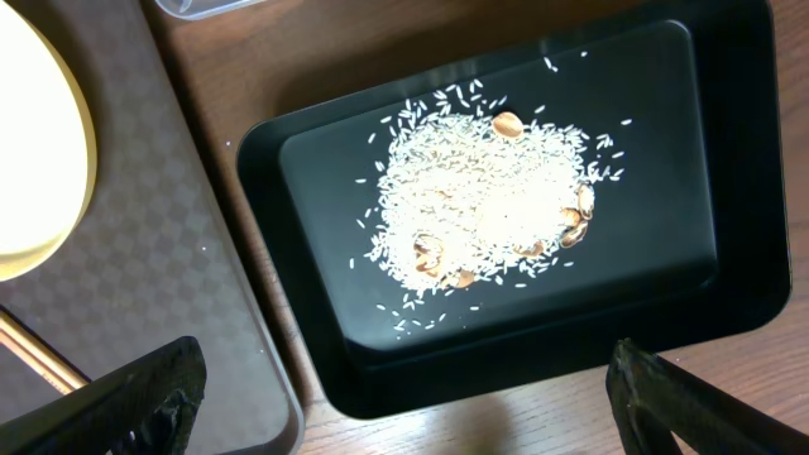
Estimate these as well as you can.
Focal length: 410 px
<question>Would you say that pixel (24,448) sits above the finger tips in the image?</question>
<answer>no</answer>
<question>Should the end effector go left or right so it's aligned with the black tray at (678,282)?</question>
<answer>right</answer>
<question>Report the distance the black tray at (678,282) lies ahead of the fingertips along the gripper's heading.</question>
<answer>0.153 m</answer>
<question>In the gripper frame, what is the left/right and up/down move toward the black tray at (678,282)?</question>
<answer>right 0.178 m / down 0.071 m</answer>
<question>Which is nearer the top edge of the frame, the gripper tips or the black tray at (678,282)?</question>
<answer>the black tray at (678,282)</answer>
